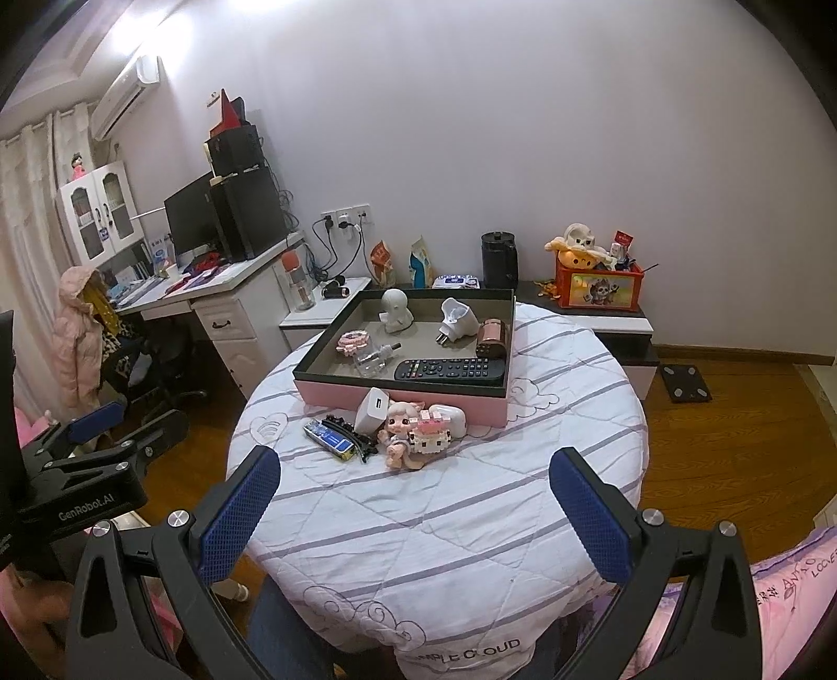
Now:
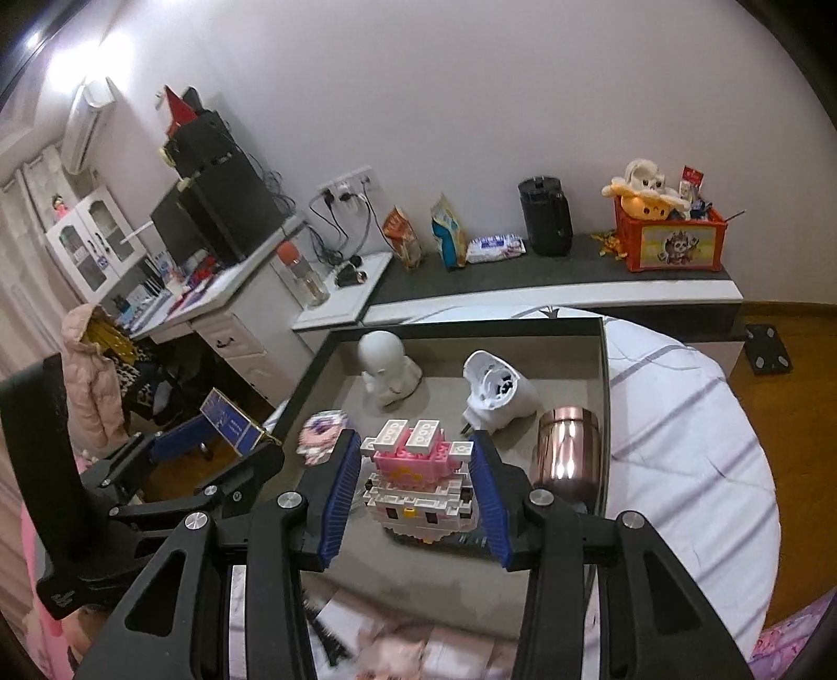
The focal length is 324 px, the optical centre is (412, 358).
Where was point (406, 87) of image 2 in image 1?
[411, 146]
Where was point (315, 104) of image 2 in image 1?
[337, 143]
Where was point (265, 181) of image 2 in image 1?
[279, 197]
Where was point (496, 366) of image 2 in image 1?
[459, 306]
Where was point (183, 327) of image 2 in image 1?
[182, 305]
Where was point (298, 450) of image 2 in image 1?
[337, 348]
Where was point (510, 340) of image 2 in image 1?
[465, 301]
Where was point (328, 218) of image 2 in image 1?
[324, 240]
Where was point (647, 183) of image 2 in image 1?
[579, 241]
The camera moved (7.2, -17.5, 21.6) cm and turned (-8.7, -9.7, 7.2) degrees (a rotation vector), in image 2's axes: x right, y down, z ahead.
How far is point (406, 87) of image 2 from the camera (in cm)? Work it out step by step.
In image 1: (411, 146)
Lens distortion: too large to triangulate
Depth ≈ 72.3 cm
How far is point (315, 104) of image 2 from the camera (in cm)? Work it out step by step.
In image 1: (337, 143)
Lens distortion: too large to triangulate
Depth ≈ 81.4 cm
